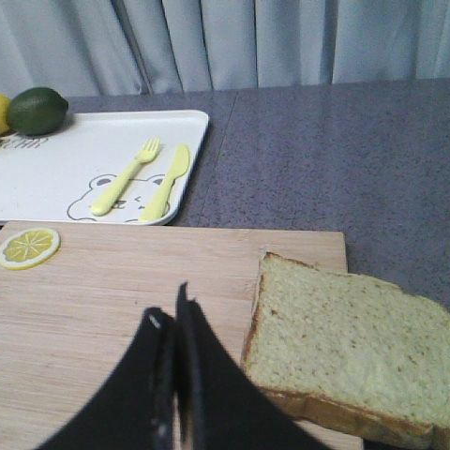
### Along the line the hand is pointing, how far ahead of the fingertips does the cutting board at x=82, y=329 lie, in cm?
The cutting board at x=82, y=329: 20.0 cm.

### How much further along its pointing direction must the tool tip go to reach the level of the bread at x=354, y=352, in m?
Approximately 0.139 m.

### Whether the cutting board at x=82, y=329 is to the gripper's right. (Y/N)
N

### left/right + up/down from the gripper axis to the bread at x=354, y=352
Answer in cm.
The sideways and vertical offset from the gripper's axis to the bread at x=354, y=352 is 11.2 cm to the right and 10.8 cm down.

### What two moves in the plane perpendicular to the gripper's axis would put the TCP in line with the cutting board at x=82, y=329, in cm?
Go 6.7 cm to the left and 13.4 cm down.

